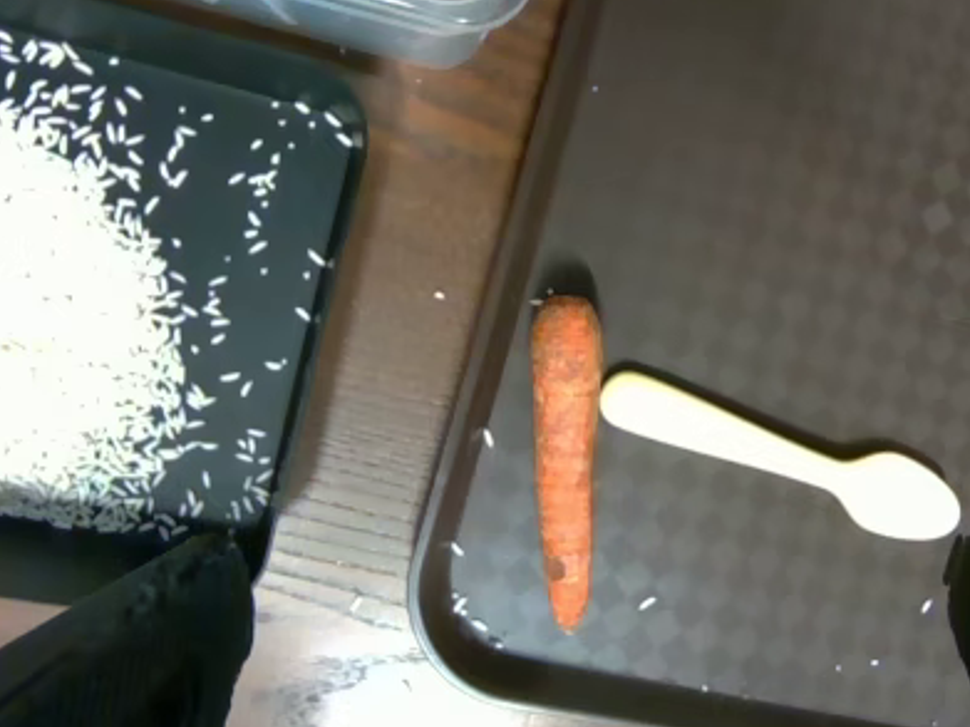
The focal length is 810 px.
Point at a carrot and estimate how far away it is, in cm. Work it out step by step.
Location: (569, 358)
Edges: (566, 298), (566, 631)
Apparent size = 631 − 298 = 333 px
Real size ≈ 12.8 cm
Depth = focal length × real size / apparent size = 810 × 12.8 / 333 = 31.1 cm
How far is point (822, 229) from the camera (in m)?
0.336
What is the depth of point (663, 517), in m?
0.325
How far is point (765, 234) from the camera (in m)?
0.331
